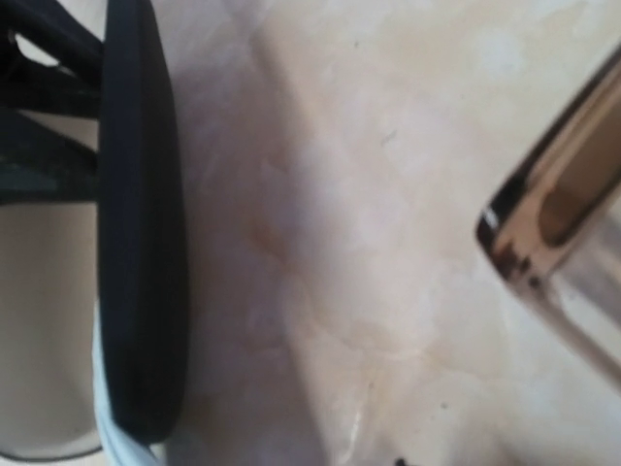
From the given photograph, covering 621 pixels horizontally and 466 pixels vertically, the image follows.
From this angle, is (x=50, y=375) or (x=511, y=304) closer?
(x=511, y=304)

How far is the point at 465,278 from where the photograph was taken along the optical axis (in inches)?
4.40

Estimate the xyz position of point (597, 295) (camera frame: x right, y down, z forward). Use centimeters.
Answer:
(6.1, 1.3, 9.5)

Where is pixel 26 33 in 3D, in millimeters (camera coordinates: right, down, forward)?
(-81, -58, 126)

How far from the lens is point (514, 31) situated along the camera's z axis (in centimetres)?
12.0

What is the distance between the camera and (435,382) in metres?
0.109

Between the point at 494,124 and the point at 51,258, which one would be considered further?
the point at 51,258

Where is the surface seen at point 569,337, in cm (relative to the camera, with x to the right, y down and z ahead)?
(5.5, 2.2, 9.6)

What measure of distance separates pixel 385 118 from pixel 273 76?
0.162 ft

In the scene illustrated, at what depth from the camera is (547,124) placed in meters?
0.110

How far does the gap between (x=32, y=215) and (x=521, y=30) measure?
0.648 ft

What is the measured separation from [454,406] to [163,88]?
0.120 metres

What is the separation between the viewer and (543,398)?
0.095 meters

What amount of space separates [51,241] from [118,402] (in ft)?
0.388

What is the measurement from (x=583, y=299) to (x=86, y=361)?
16.1 cm

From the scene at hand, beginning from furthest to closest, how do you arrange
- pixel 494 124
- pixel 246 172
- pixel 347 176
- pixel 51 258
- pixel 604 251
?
pixel 51 258
pixel 246 172
pixel 347 176
pixel 494 124
pixel 604 251

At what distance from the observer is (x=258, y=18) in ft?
0.582

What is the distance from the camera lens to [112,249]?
10.5 centimetres

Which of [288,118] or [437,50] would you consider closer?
[437,50]

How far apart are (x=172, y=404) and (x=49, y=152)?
0.072 meters

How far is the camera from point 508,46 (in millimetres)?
120

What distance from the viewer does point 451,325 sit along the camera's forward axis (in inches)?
4.36

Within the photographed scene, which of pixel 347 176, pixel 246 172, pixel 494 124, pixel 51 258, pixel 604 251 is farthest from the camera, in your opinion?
pixel 51 258
